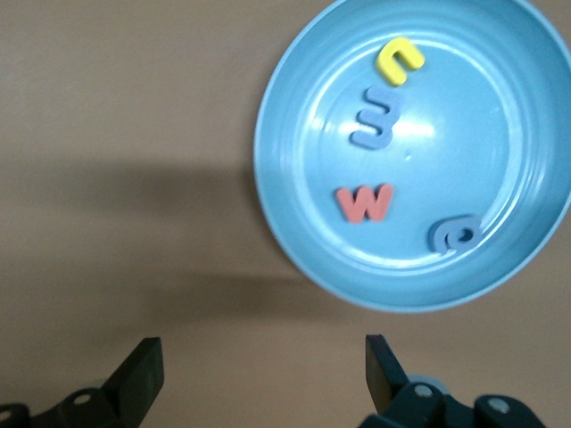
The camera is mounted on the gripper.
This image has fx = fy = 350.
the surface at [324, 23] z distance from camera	18.8 centimetres
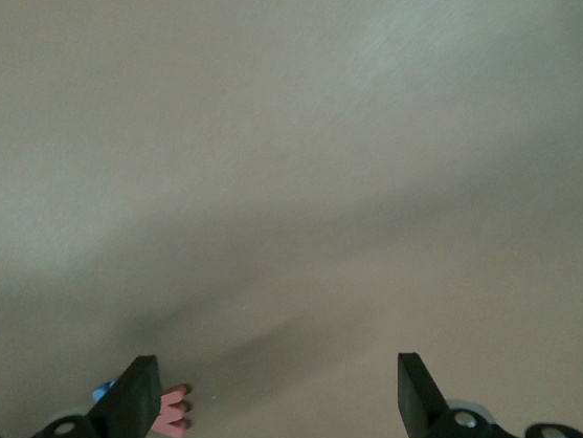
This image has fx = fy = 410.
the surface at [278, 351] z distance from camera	28.3 centimetres
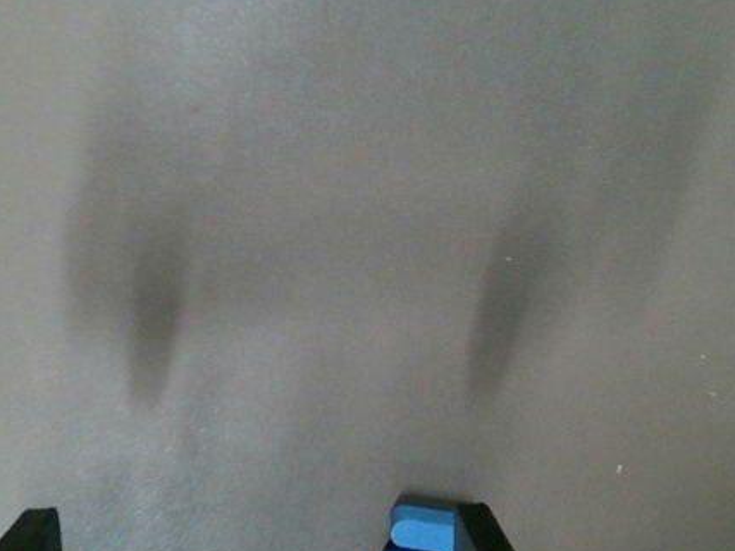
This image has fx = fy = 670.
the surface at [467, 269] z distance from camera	18.3 centimetres
